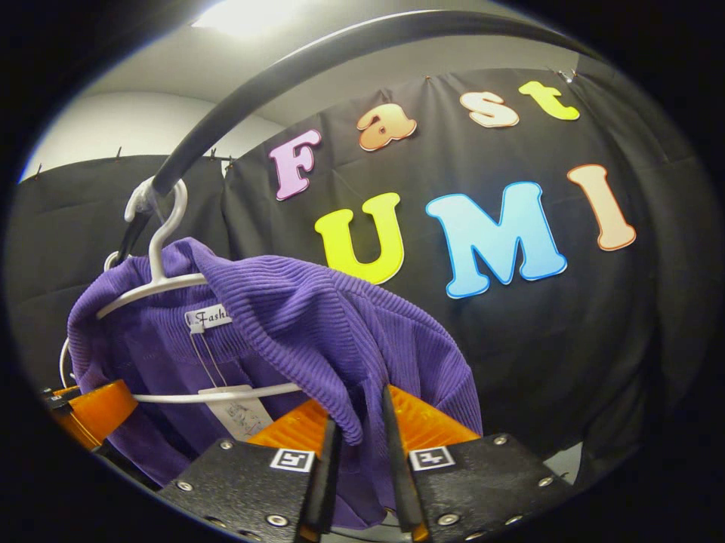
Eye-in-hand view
**For this photo, is the spot at (356,256) or the spot at (253,406) closer to the camera? Tell me briefly.**
Going with the spot at (253,406).

**Tell me the distance from the viewpoint to the spot at (232,171). Tell me briefly.**
42.7 in or so.

**Find the distance between the spot at (302,106) and the camera. Answer in a sentence.**
The camera is 81.7 in from the spot at (302,106).

